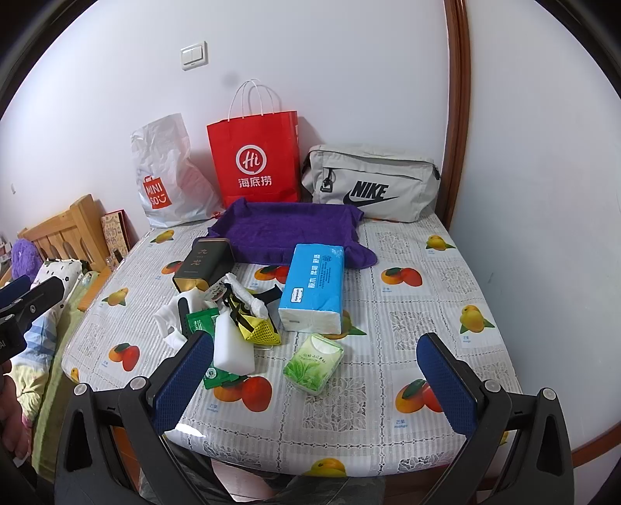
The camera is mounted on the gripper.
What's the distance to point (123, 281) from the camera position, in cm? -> The depth is 45.5 cm.
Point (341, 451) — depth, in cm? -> Point (341, 451) sits about 21.7 cm away.
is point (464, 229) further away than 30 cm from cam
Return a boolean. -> True
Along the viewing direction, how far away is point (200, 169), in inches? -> Around 27.2 in.
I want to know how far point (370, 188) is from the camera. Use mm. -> 571 mm, roughly.
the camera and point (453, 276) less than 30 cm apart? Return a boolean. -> False
